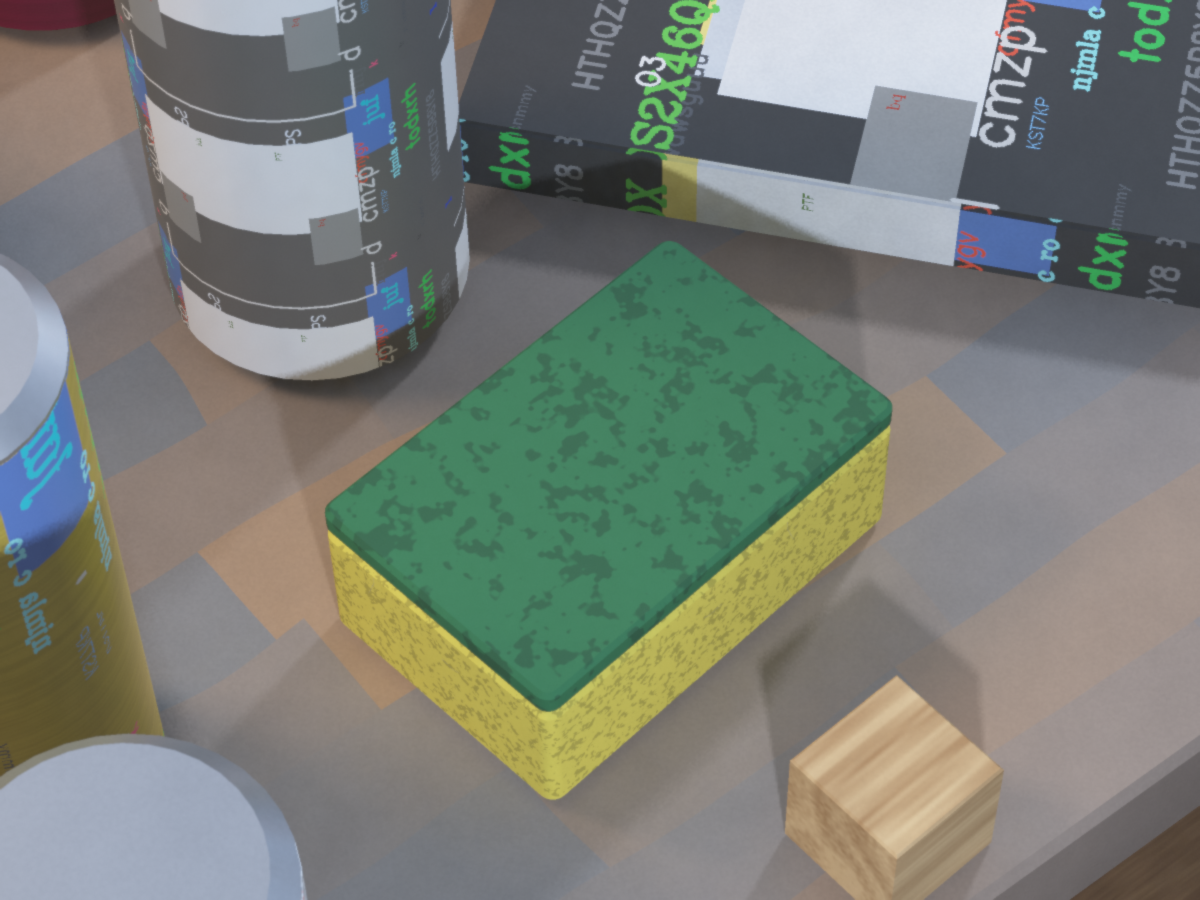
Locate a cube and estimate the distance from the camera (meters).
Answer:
(892,798), 0.560 meters

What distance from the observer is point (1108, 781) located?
593mm

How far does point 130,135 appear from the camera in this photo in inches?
27.42

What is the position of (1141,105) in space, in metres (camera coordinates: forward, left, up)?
(0.671, -0.117, 0.075)

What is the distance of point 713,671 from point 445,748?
5.5 centimetres

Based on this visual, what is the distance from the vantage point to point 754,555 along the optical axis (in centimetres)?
59.1

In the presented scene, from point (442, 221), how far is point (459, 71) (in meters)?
0.085

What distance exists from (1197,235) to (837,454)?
0.108m

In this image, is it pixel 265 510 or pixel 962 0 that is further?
pixel 962 0

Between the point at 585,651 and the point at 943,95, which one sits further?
the point at 943,95

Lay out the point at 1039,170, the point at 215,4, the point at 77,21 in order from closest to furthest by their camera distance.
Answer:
1. the point at 215,4
2. the point at 1039,170
3. the point at 77,21

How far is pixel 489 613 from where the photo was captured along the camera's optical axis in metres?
0.572

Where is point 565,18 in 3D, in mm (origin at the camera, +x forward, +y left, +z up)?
(689, 8, 96)

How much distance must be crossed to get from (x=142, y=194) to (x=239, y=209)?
0.087 meters

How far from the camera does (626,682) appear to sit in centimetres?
58.1

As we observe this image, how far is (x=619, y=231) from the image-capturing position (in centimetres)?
67.8

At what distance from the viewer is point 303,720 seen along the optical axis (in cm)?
60.4

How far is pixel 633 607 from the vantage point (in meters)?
0.572
